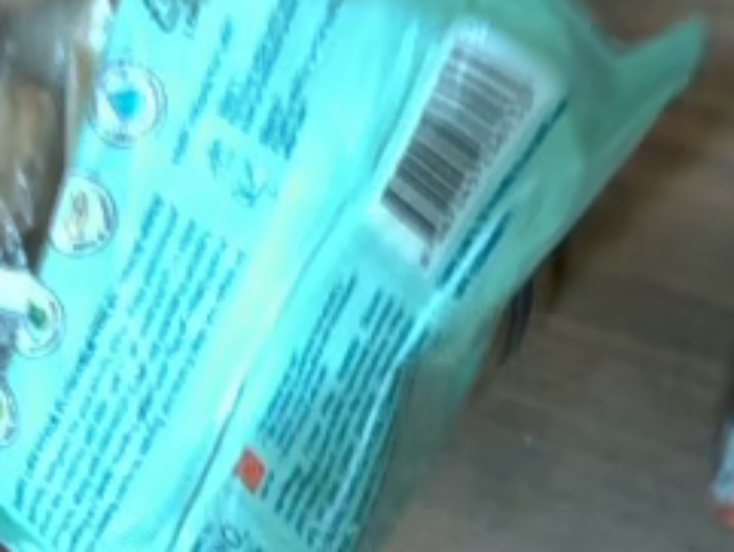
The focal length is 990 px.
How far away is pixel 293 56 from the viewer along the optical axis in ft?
0.42

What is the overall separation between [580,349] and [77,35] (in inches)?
5.90

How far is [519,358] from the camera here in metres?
0.24

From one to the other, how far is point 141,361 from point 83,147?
0.03m

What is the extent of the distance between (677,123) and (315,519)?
0.12 m

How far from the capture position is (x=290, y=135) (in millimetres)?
131

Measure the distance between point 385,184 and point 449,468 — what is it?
0.462 ft

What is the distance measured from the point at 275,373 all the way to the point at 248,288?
0.041ft

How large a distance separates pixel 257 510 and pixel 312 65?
6.5cm

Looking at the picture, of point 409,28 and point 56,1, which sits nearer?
point 409,28

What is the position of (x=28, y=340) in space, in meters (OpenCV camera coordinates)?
(-0.054, 0.010, 0.153)

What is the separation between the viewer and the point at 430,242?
0.13 metres

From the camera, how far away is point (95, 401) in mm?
149

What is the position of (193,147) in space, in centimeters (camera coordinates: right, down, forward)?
(-2.4, -1.8, 13.7)

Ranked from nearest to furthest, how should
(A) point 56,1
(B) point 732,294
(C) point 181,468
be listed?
1. (C) point 181,468
2. (B) point 732,294
3. (A) point 56,1

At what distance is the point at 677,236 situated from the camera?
8.69 inches

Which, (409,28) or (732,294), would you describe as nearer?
(409,28)

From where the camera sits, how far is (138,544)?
15.0 centimetres

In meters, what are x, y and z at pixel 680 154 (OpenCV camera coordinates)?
(0.067, -0.026, 0.218)

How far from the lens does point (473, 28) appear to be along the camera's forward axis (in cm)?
12.2

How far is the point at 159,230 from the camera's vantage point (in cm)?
14.1

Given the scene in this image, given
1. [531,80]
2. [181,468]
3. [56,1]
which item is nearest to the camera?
[531,80]
